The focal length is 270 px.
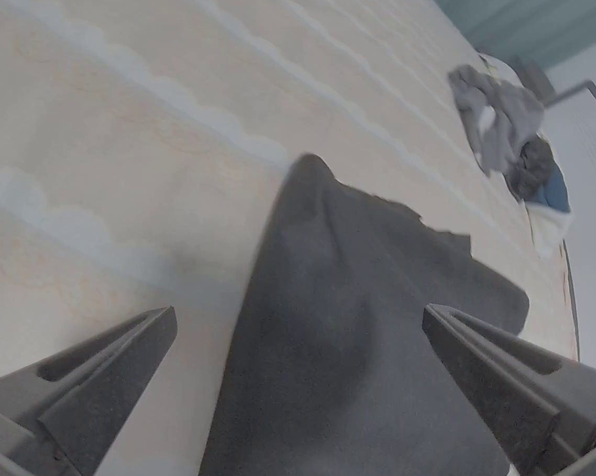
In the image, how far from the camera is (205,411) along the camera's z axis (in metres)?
0.098

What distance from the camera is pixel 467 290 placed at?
0.196 metres

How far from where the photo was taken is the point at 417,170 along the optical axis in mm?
229

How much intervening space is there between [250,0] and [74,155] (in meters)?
0.169

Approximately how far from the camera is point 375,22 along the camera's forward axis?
0.892ft

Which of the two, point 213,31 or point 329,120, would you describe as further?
point 329,120

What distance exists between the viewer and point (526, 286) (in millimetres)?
385

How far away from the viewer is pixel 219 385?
104mm

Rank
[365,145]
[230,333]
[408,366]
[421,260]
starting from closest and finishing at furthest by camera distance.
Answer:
[230,333], [408,366], [421,260], [365,145]

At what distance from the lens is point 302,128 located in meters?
0.156

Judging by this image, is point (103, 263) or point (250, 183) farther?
point (250, 183)

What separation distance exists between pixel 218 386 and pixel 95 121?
0.119 meters

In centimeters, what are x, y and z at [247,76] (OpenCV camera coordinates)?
(-3.0, -9.3, 13.9)

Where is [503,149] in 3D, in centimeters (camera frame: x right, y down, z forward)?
(30.3, -11.7, 32.5)

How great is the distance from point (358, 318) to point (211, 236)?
75 millimetres

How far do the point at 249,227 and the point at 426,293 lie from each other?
0.385 ft

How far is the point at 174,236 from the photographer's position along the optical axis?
105 millimetres

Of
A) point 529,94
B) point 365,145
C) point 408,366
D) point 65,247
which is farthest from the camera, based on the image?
point 529,94

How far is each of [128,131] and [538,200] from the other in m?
0.712

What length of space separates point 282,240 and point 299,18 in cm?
19.1

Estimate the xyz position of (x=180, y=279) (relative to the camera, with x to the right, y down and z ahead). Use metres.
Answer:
(-0.046, 0.017, 0.103)

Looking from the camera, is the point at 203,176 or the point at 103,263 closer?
the point at 103,263

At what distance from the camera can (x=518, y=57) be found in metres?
1.077
